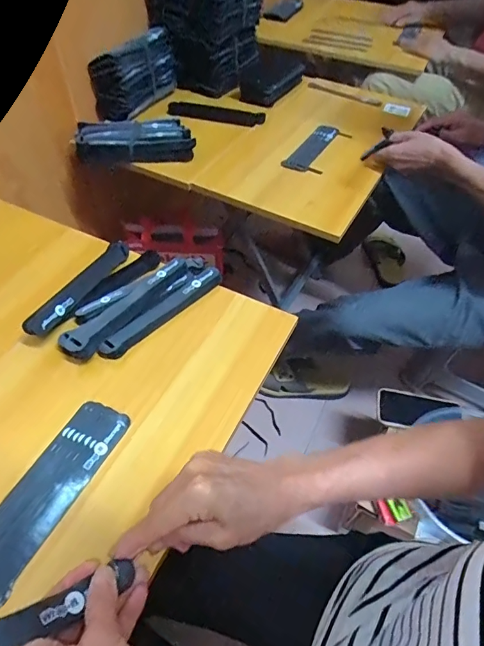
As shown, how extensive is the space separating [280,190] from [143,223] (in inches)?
22.11

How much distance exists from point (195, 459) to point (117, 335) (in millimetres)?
253

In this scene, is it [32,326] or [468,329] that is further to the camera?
[468,329]

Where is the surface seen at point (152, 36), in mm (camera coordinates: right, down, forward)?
(-189, -600, 879)

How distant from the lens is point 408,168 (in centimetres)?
78.8

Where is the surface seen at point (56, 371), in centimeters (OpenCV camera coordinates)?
(-23.0, 6.0, 51.9)

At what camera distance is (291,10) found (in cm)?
153.9

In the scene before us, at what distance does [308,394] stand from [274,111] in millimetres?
740

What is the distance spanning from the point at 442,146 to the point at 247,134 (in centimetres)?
66.4

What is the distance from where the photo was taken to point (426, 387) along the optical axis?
3.499ft

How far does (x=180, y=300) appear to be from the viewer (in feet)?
1.88

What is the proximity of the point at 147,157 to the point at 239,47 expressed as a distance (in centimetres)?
39.9

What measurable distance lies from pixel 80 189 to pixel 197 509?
84.0 cm

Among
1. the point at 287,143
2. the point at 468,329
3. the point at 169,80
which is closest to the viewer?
the point at 468,329

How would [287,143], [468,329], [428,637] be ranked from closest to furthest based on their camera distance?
[428,637] → [468,329] → [287,143]

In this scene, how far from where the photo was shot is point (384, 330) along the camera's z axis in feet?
2.54

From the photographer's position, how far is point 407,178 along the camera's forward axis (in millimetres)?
814

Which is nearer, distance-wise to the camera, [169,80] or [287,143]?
[169,80]

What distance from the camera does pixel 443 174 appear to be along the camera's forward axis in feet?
2.47

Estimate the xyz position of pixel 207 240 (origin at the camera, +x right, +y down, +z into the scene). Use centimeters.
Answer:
(-8.2, -19.9, 100.7)

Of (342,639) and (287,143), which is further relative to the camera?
(287,143)

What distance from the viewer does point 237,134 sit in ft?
4.11

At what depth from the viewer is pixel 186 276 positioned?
1.965 feet
